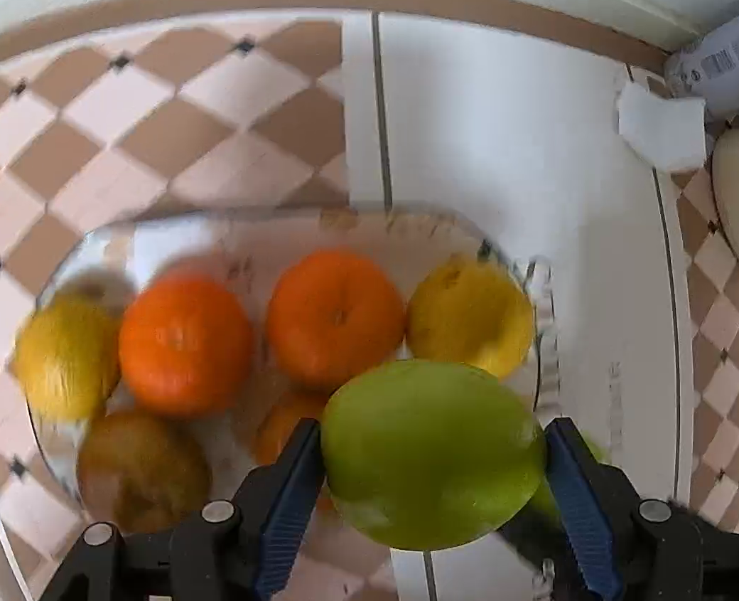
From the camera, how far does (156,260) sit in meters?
0.198

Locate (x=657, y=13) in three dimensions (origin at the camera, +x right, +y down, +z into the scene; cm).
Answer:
(24.0, -25.9, 25.7)

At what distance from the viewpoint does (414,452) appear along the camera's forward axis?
0.299ft

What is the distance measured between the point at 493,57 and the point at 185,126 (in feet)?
0.679

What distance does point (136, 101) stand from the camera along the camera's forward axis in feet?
0.705

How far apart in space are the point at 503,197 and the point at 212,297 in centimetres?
18.0

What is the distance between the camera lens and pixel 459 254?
0.736ft

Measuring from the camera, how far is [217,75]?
225 mm

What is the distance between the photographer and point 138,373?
159mm

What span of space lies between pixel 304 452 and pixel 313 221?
13.0 cm

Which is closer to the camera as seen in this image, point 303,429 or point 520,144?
point 303,429

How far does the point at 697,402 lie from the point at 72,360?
1.393ft

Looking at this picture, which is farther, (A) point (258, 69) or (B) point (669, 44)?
(B) point (669, 44)

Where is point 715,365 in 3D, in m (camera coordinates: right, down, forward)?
(0.302, 0.058, 0.292)

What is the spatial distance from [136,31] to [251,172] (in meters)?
0.139

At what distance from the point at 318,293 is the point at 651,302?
251 mm

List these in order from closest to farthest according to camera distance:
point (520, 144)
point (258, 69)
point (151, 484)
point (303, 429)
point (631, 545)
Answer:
1. point (631, 545)
2. point (303, 429)
3. point (151, 484)
4. point (258, 69)
5. point (520, 144)

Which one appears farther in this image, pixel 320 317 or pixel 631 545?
pixel 320 317

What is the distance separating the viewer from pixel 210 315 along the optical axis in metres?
0.170

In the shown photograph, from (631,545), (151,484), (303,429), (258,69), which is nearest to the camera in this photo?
(631,545)

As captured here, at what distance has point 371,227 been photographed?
8.43 inches

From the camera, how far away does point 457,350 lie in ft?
0.586

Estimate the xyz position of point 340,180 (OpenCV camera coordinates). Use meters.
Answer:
(-0.017, -0.067, 0.237)
